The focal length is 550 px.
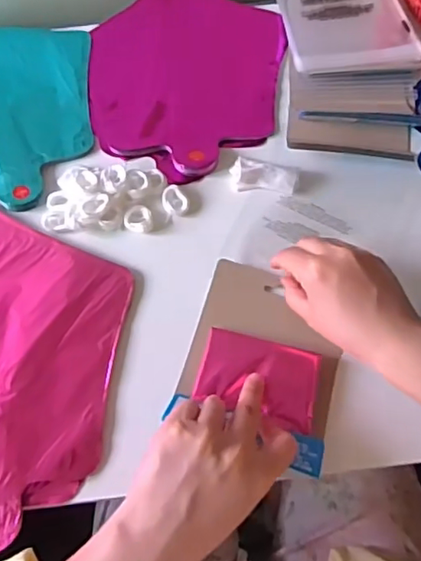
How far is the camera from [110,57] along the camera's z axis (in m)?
0.566

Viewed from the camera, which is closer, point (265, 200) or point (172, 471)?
point (172, 471)

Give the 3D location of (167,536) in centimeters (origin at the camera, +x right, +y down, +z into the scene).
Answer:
(-2.6, 14.6, 34.0)

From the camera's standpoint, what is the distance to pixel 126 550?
339 mm

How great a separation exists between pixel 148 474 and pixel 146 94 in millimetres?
361

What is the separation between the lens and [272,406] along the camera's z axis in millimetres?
435

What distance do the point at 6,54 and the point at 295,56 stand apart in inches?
12.45

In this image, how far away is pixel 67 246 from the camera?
19.18 inches

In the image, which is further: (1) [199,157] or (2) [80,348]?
(1) [199,157]

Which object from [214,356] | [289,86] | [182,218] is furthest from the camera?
[289,86]

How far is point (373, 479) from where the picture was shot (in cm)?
54.3

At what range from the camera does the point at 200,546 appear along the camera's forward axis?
343 millimetres

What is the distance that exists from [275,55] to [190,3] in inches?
4.44

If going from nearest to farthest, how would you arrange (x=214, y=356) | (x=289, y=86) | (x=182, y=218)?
1. (x=214, y=356)
2. (x=182, y=218)
3. (x=289, y=86)

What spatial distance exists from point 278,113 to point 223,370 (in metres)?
0.265

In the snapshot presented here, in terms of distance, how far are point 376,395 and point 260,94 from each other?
0.997 feet

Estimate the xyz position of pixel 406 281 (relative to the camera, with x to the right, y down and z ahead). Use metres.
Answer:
(0.164, -0.001, 0.482)

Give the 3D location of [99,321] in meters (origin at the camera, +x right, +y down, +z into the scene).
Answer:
(-0.092, 0.032, 0.461)

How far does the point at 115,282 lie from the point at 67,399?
101mm

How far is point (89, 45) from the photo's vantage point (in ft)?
1.893

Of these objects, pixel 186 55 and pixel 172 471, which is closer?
pixel 172 471

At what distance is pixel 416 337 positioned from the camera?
1.284 feet

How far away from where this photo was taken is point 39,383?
444 millimetres
